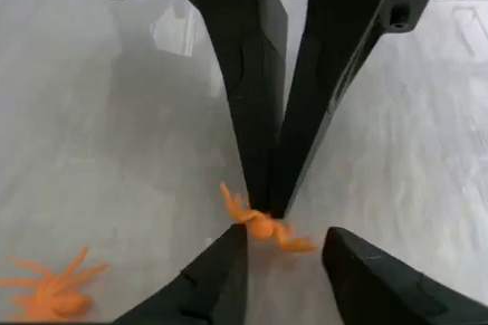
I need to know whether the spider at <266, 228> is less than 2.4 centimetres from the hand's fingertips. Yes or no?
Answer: Yes
